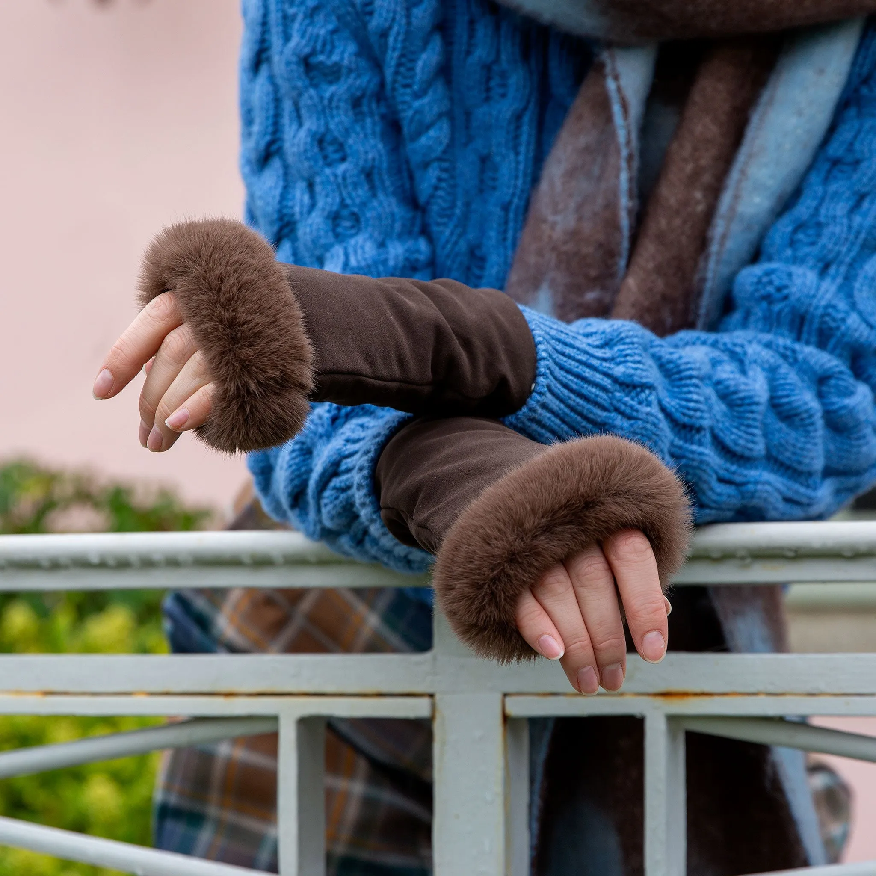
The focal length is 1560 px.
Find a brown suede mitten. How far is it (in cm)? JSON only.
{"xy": [333, 335], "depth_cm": 89.9}
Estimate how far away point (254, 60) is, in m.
1.22
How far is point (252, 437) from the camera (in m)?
0.88
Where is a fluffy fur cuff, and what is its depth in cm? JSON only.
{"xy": [553, 532], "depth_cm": 83.8}
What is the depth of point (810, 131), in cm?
117.5
